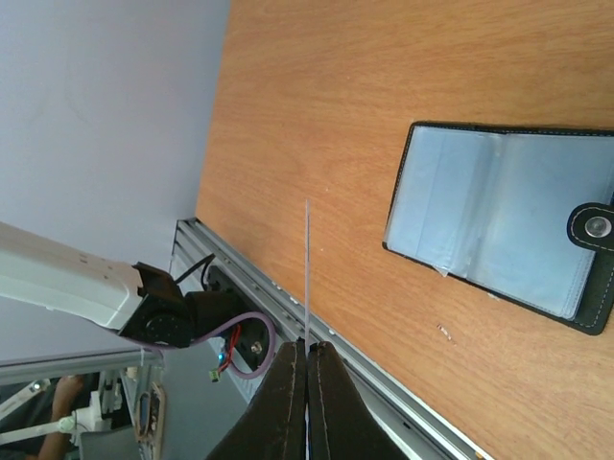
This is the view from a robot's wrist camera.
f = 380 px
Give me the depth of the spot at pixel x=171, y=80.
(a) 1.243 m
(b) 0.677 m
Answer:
b
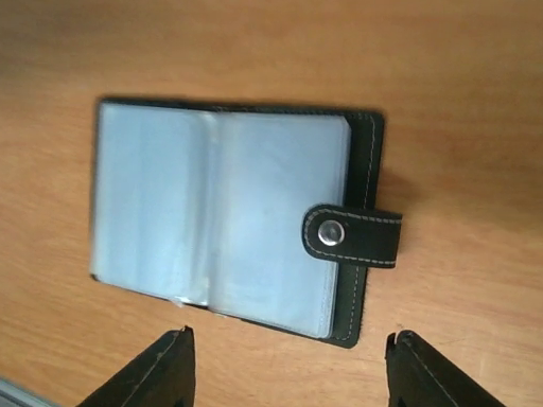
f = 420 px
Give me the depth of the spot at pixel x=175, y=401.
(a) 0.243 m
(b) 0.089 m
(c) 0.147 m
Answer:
b
